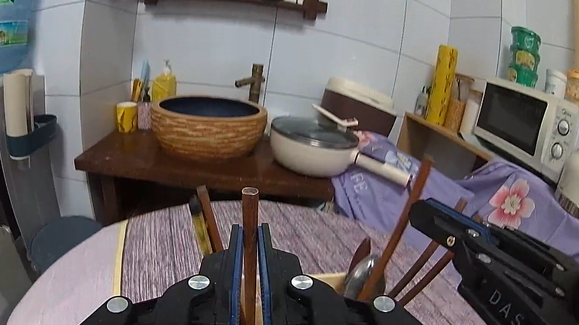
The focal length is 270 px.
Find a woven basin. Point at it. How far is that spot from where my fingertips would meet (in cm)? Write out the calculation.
Where the fingertips would meet: at (251, 232), depth ≈ 13.1 cm
Woven basin: at (209, 127), depth ≈ 69.9 cm
Ahead = object depth - fingertip depth = 69.9 - 13.1 = 56.8 cm
Right of the fingertips ≈ -11.3 cm
Down from the fingertips ≈ -12.9 cm
Total distance = √(ahead² + right² + down²) = √(56.8² + (-11.3)² + (-12.9)²) = 59.3 cm
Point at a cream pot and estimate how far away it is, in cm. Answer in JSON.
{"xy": [313, 149], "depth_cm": 70.9}
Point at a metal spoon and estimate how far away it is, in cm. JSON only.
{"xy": [360, 272], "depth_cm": 19.4}
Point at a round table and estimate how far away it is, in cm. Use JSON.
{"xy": [166, 244], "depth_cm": 42.8}
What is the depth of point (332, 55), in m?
1.03
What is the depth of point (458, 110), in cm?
86.8
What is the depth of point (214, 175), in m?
0.72
